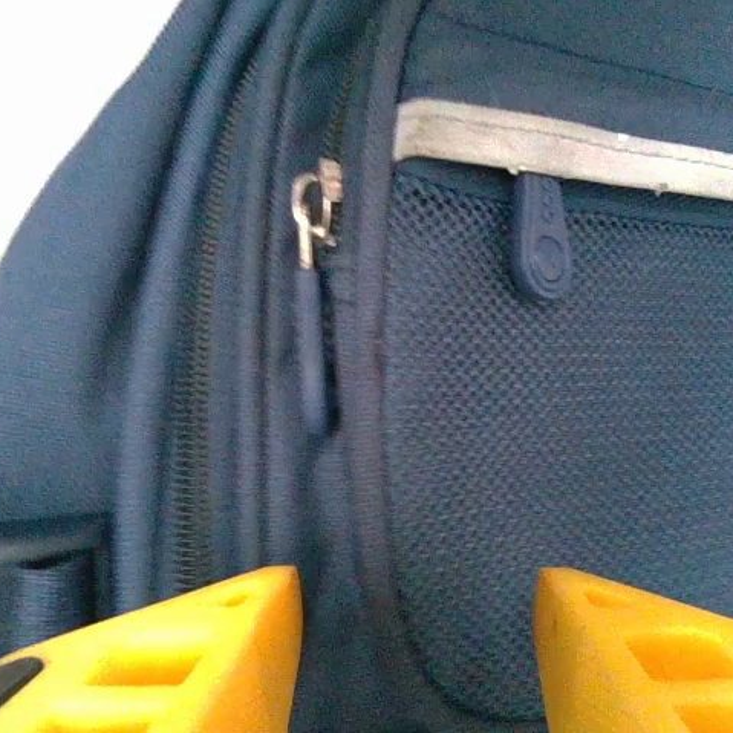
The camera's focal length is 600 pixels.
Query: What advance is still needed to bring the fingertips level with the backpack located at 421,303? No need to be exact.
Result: About 3 centimetres.
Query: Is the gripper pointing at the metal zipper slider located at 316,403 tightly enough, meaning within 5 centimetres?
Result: Yes.
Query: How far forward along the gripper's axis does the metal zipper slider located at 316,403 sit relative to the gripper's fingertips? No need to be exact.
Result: About 2 centimetres.
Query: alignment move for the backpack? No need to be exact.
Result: Right by 0 centimetres, up by 4 centimetres.
